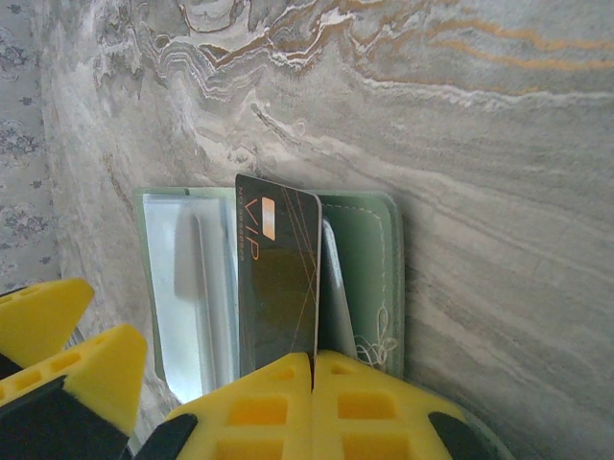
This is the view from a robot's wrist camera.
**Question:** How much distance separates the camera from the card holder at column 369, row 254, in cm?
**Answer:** around 8.5cm

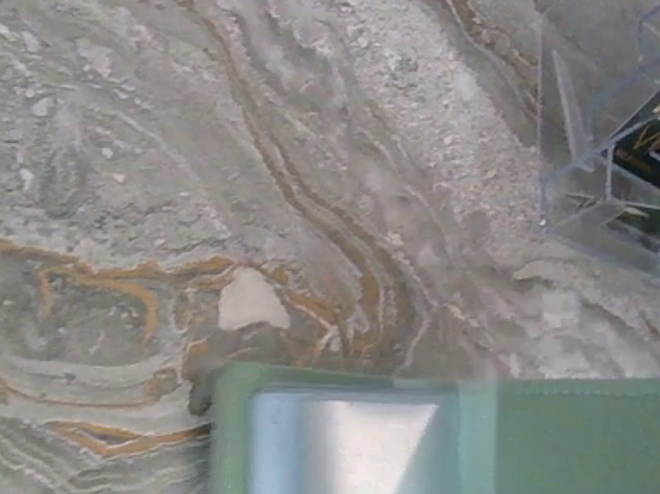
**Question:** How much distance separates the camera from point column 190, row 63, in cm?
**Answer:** around 19.2cm

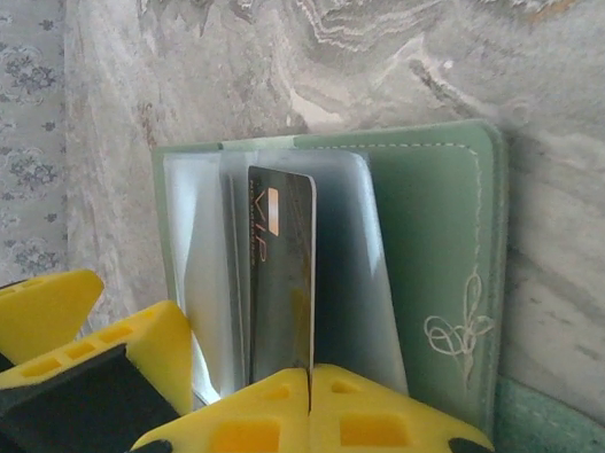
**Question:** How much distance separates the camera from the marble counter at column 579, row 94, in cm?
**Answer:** around 6.2cm

